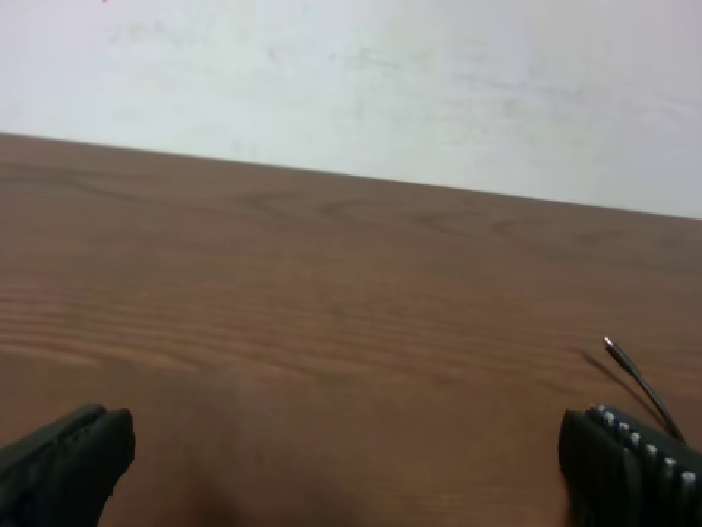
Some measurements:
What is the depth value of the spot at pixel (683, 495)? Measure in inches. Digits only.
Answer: 2.5
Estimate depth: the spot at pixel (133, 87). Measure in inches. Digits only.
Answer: 21.4
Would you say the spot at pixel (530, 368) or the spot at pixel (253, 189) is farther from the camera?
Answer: spot at pixel (253, 189)
